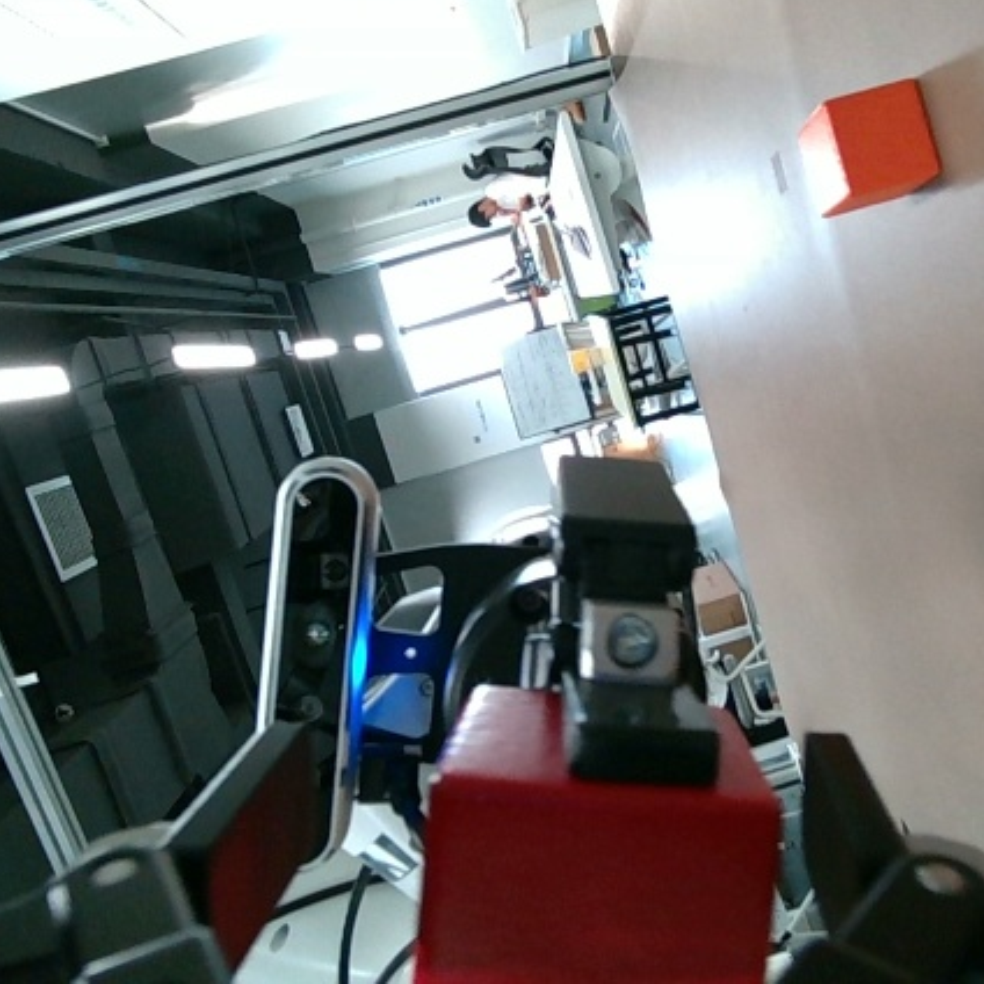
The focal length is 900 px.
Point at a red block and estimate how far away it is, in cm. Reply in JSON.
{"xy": [562, 880], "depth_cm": 9.5}
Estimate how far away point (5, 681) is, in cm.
138.9
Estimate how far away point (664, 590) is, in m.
0.127
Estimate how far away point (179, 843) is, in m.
0.115
